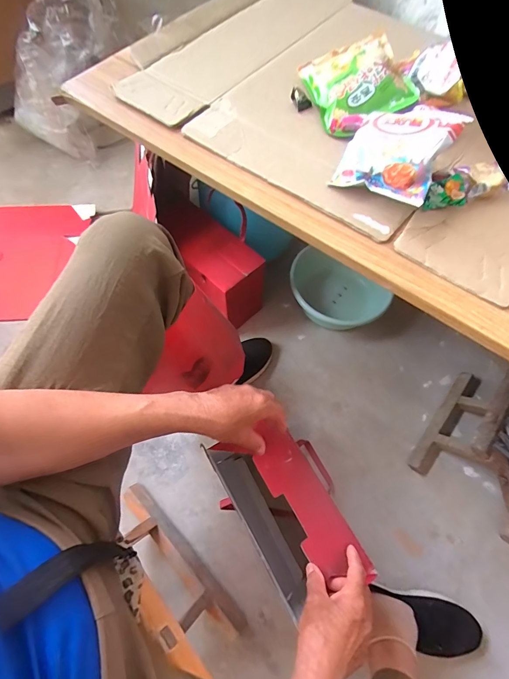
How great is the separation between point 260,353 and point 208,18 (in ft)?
2.111

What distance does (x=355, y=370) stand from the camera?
2.779 ft

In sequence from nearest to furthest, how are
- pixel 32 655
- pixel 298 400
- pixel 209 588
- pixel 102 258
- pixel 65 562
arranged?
pixel 32 655, pixel 65 562, pixel 102 258, pixel 209 588, pixel 298 400

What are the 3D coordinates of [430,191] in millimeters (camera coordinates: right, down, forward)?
(210, -175, 414)

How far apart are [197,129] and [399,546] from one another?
2.646 ft

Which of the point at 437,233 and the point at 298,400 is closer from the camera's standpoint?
the point at 437,233

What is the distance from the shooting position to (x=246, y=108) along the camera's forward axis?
0.515 meters

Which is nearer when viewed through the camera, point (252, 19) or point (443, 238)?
point (443, 238)

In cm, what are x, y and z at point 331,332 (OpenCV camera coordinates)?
(19.7, -1.6, 88.7)

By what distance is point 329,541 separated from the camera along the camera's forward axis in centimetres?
46.9

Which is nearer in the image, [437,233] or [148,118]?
[437,233]

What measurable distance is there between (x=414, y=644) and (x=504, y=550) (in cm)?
28.3

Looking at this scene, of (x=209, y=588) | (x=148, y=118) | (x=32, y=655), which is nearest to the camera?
(x=32, y=655)

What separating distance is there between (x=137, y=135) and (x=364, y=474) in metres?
0.738

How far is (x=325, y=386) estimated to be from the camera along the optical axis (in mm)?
824

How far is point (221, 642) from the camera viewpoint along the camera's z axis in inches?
23.65

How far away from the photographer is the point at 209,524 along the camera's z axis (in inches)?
27.10

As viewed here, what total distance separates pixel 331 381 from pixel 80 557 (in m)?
0.636

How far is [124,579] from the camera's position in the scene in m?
0.387

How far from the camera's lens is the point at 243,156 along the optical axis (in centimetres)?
46.9

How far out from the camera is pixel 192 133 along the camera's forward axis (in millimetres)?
487

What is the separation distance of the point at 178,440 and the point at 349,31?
2.875ft

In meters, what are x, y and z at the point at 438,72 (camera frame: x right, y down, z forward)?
(0.242, -0.349, 0.458)
